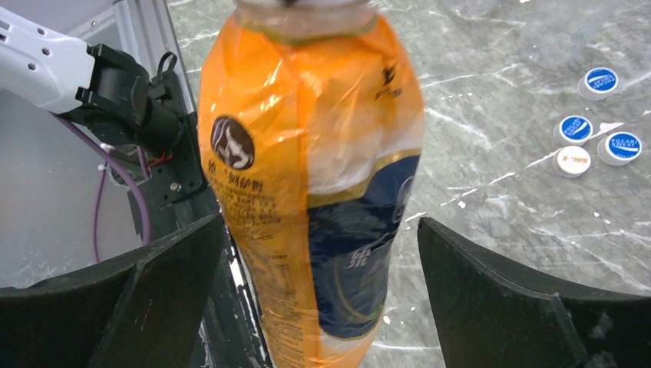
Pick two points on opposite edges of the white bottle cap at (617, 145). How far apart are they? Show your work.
Real size ≈ 2.9 cm
Endpoints: (612, 134), (626, 162)
Size in pixels = √((626 - 612)² + (162 - 134)²) = 31 px
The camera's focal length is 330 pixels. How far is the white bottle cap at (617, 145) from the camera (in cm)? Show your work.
Distance from the camera = focal length × real size / size in pixels = 330 × 2.9 / 31 = 30.9 cm
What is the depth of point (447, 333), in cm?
11.0
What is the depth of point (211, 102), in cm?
7.6
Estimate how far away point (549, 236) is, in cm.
32.3
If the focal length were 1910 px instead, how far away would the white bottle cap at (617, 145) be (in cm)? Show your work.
Distance from the camera = focal length × real size / size in pixels = 1910 × 2.9 / 31 = 178.7 cm
